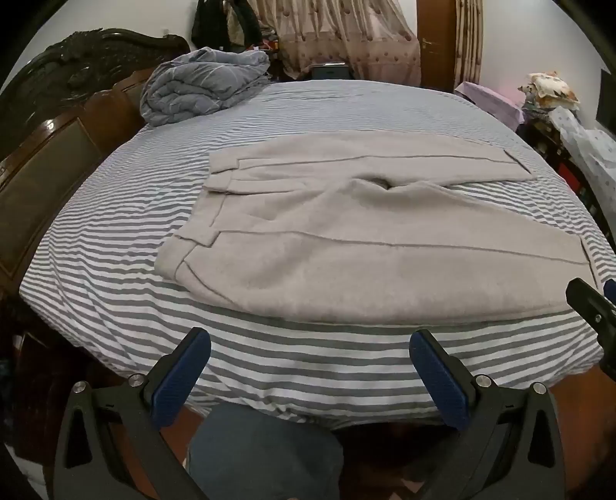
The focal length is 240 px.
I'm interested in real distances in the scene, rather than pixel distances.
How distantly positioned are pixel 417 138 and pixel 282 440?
637 millimetres

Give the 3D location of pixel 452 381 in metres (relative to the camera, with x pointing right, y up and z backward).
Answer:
(0.053, -0.045, -0.066)

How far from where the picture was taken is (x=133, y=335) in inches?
9.14

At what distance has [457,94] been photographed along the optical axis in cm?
202.1

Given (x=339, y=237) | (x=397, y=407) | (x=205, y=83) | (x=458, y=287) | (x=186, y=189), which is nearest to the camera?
(x=397, y=407)

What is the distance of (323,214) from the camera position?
308mm

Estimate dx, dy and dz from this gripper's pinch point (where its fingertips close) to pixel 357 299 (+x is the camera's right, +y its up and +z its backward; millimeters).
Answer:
(50, -6, -105)

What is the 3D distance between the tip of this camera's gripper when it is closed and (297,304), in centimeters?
10.2

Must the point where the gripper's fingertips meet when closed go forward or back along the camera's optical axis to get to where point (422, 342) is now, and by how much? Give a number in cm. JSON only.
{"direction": "back", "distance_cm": 3.5}

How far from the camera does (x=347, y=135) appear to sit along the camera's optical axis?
473 millimetres

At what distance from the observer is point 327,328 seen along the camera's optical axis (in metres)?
0.236

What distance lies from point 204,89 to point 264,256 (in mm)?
943

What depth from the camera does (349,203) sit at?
323mm

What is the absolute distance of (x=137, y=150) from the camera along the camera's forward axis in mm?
653

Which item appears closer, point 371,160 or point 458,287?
point 458,287

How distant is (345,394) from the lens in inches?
7.93

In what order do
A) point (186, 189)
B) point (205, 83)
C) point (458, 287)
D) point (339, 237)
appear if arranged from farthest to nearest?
point (205, 83), point (186, 189), point (339, 237), point (458, 287)

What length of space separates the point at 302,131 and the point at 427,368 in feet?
1.895

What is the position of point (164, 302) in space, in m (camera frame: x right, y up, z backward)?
(-0.183, -0.055, -0.257)

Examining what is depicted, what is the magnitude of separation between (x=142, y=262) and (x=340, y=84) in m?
1.264

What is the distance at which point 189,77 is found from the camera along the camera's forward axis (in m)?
0.683

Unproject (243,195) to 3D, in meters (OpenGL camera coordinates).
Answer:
(-0.099, 0.096, -0.339)

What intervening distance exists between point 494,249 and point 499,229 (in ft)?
0.181

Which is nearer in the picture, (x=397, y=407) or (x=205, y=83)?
(x=397, y=407)

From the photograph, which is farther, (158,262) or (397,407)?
(158,262)

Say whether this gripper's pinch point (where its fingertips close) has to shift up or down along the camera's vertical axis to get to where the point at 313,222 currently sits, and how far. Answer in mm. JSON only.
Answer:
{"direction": "up", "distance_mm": 81}

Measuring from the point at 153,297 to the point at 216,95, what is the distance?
91.9cm
